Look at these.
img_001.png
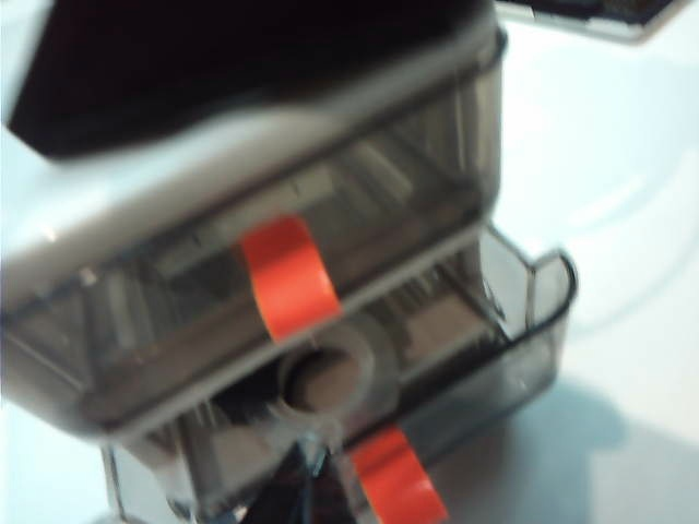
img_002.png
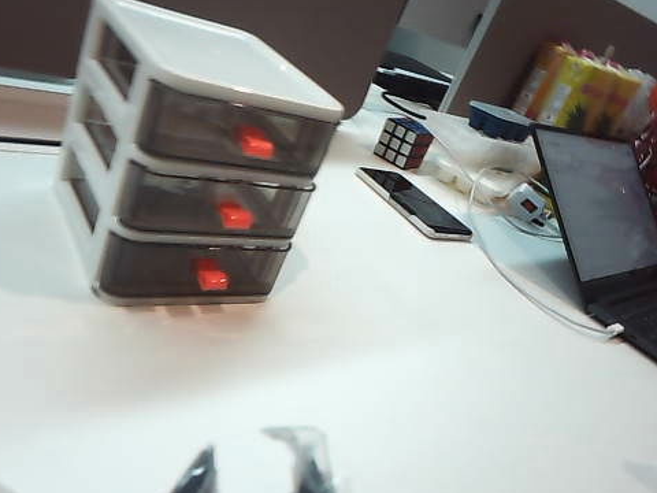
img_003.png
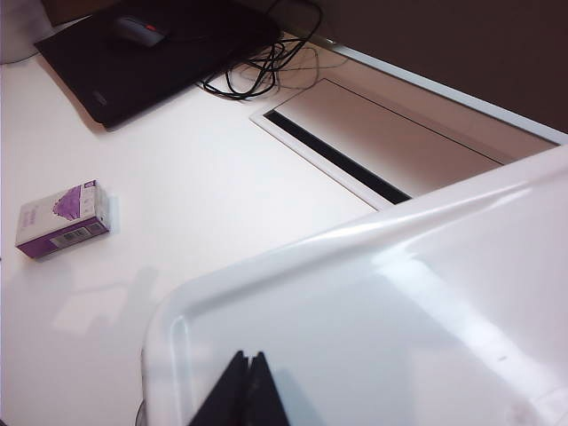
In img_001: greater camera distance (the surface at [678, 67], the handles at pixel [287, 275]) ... the surface at [678, 67]
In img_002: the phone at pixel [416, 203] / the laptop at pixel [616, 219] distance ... 10.3 inches
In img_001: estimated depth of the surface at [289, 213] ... 4.4 inches
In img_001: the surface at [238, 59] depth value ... 3.7 inches
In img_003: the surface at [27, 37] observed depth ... 27.1 inches
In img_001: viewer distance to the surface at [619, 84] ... 12.8 inches
